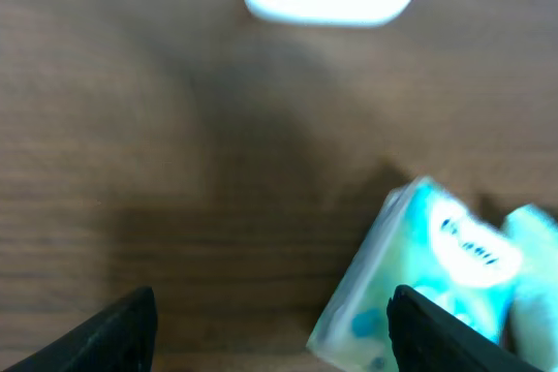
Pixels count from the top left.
For the fingers to line up with the Kleenex tissue pack at (431, 249), the hand should shift 6 cm right.
For the fingertips to be even with the Kleenex tissue pack at (431, 249), the arm must advance 2 cm.
